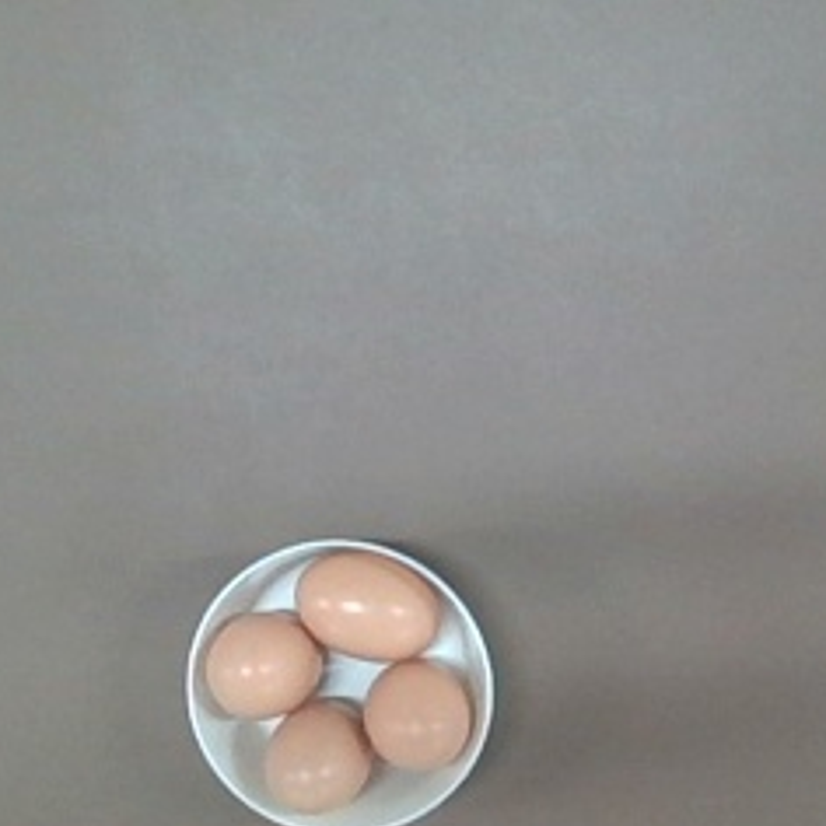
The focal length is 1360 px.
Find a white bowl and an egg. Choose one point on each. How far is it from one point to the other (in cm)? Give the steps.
White bowl: at (400, 792), depth ≈ 54.8 cm
Egg: at (362, 600), depth ≈ 52.3 cm
Offset across the image ≈ 8.0 cm
Depth offset = 54.8 − 52.3 = 2.5 cm
Straight-line distance = √(offset across the image² + depth offset²) = √(8.0² + 2.5²) = 8.4 cm
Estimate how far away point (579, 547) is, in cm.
56.3
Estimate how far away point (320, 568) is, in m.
0.53
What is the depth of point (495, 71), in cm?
53.0
